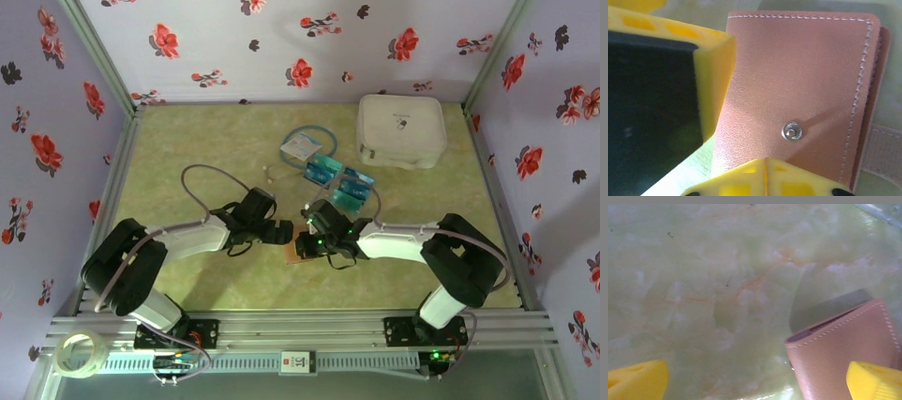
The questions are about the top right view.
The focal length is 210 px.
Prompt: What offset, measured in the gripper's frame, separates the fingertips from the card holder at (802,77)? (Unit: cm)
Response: right by 1.6; up by 3.9; forward by 1.4

